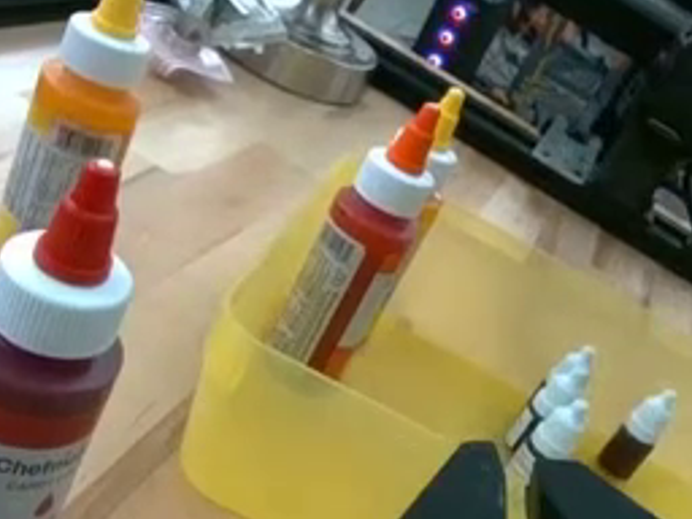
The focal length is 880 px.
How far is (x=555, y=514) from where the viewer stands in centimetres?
8.3

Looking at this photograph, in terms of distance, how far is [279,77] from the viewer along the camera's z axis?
68.1cm

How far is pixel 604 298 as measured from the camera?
0.418 meters

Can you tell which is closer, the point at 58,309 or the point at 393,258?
the point at 58,309

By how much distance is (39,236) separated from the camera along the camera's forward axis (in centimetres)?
20.2

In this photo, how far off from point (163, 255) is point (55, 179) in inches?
3.70

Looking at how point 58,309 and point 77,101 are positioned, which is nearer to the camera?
point 58,309

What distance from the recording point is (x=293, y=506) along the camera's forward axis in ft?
0.929

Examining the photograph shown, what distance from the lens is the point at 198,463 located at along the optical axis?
29.0 cm

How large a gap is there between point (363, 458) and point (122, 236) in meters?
0.203

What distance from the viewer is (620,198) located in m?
0.776

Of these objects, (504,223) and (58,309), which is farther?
(504,223)

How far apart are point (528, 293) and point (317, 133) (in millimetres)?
253

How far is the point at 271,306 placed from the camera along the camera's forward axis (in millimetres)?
356

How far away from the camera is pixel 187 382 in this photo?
1.148ft

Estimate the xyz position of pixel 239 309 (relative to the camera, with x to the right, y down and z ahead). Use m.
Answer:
(-0.036, 0.018, 0.311)

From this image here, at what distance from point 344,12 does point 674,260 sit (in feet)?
1.177

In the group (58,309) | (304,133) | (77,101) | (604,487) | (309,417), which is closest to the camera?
(604,487)

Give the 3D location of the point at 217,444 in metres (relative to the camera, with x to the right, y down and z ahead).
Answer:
(-0.041, 0.060, 0.284)

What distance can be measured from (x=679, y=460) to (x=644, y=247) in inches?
14.81

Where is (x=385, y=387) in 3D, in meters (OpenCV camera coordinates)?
(0.019, 0.060, 0.405)

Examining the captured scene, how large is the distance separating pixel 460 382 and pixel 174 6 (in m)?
0.369

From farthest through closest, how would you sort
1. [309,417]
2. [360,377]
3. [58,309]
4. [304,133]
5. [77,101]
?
[304,133]
[360,377]
[77,101]
[309,417]
[58,309]
